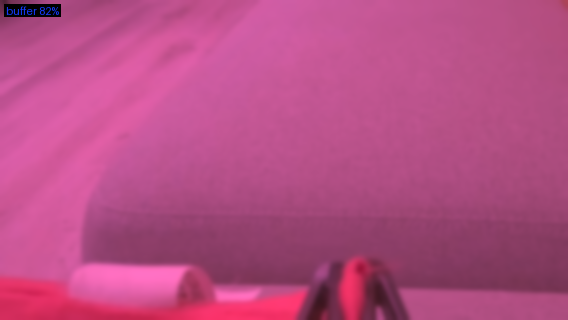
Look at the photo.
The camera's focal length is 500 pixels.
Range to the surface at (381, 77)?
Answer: 53.3 cm
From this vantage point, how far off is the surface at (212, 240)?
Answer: 42.2 cm
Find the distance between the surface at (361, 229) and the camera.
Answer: 38.9 cm
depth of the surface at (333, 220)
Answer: 39.7 cm
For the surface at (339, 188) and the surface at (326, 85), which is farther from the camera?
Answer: the surface at (326, 85)
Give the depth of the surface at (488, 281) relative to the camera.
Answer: 36.2 cm
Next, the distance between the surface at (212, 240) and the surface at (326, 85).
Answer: 21.2 cm
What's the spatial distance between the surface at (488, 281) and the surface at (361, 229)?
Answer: 10.7 cm
